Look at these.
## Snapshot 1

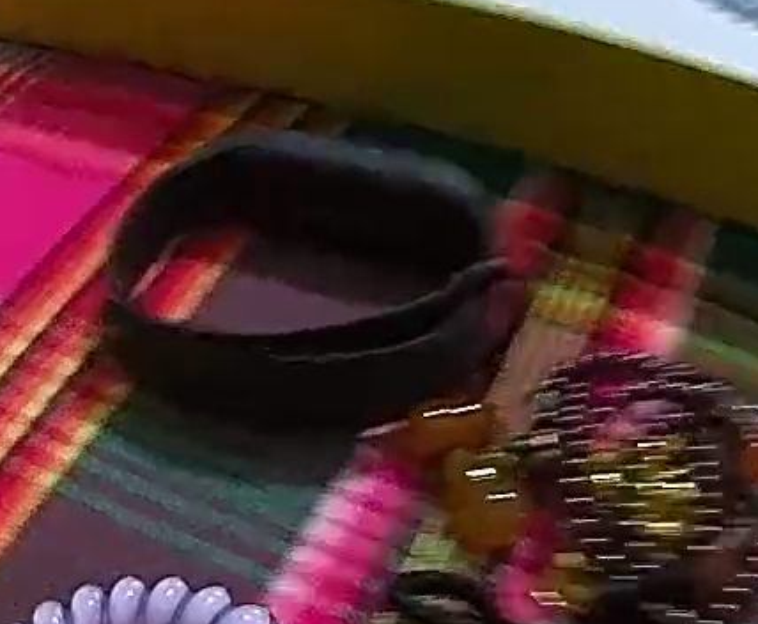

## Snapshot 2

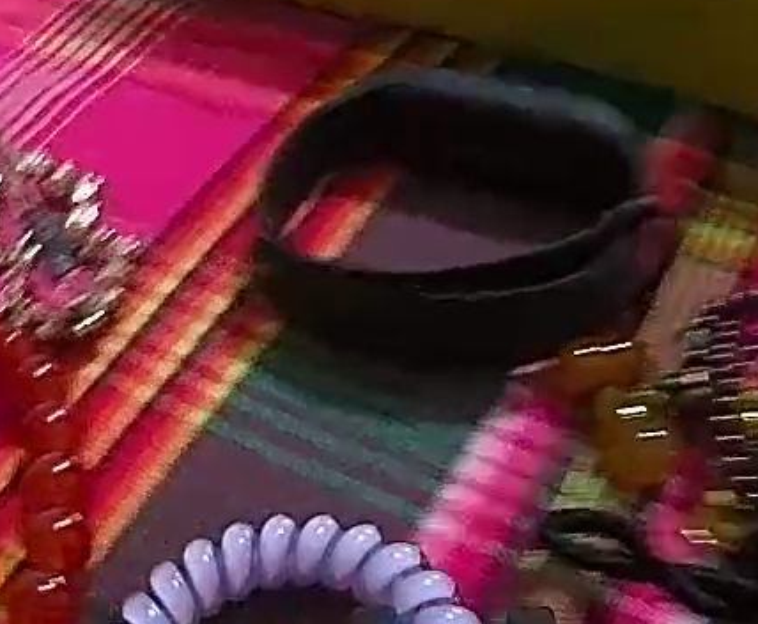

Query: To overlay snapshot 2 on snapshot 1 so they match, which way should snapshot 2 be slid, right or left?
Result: Left.
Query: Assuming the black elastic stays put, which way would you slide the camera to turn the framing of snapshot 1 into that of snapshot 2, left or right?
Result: Left.
